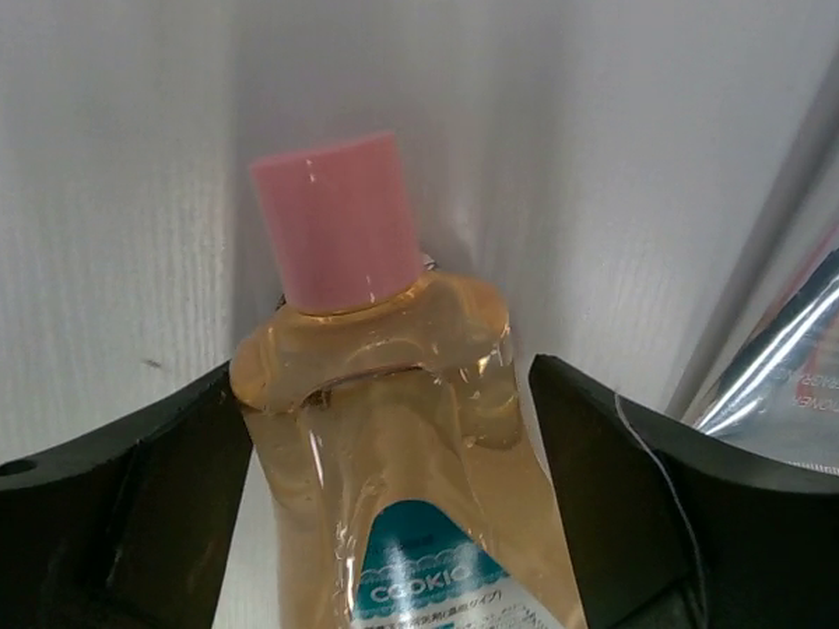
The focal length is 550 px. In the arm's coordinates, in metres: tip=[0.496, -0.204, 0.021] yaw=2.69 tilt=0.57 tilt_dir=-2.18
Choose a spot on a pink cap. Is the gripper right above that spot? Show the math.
Pink cap: pixel (336, 224)
Going straight down, the gripper lands at: (400, 369)
Gap right in the picture ≈ -0.016 m
Gap up in the picture ≈ 0.044 m
Picture right, in the arm's axes = (cos(yaw), sin(yaw)) = (cos(2.69), sin(2.69)) = (-0.900, 0.436)
Picture up, in the arm's axes = (-sin(yaw), cos(yaw)) = (-0.436, -0.900)
Move = gap right × picture right + gap up × picture up = -0.016 × (-0.900, 0.436) + 0.044 × (-0.436, -0.900) = (-0.005, -0.047) m
Goal = tip + move = (0.496, -0.204) + (-0.005, -0.047) = (0.491, -0.251) m
Length of the move = √((-0.005)² + (-0.047)²) = 0.047 m
Lined up (within 0.02 m)? 0.047 ≥ 0.02, so no
